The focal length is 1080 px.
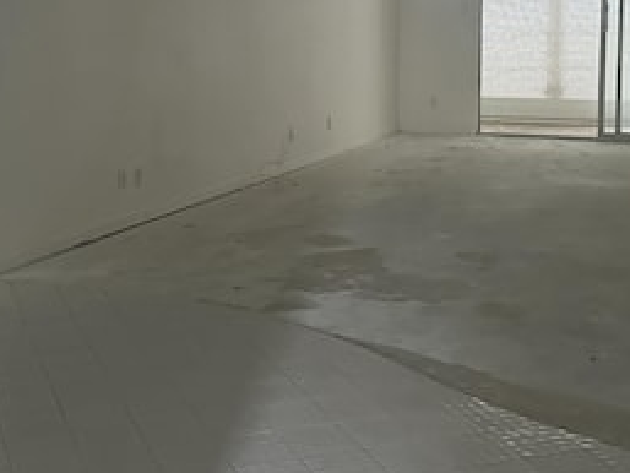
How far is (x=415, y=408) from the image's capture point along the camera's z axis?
3.61 metres

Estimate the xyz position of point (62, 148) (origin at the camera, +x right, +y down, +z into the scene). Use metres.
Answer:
(-1.37, -0.48, 5.74)

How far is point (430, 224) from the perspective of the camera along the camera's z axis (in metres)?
6.46

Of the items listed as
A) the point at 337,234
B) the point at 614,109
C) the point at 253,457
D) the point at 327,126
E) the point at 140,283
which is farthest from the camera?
the point at 614,109

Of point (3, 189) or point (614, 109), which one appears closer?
point (3, 189)

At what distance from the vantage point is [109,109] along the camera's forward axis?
20.0ft

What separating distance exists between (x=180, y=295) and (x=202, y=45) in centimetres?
257

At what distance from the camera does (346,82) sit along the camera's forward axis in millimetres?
9403

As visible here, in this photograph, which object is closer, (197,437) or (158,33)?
(197,437)

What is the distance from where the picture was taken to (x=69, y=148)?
5804 millimetres

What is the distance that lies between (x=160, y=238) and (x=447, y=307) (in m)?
2.00

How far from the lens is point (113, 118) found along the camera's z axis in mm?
6161

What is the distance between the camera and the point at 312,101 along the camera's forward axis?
8.74 m

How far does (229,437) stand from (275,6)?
518cm

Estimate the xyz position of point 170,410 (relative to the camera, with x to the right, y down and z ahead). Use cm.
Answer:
(-47, 56, 354)

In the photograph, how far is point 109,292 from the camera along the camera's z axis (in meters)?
4.96

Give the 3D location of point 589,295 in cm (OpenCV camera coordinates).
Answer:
(121, 25, 497)

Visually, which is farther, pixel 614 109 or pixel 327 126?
pixel 614 109

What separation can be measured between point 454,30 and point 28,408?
7542mm

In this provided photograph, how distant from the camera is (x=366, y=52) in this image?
9.79 meters

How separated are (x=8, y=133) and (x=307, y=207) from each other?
7.58ft

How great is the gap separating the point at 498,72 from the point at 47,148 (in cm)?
743

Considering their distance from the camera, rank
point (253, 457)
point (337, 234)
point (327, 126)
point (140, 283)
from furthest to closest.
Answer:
point (327, 126) → point (337, 234) → point (140, 283) → point (253, 457)
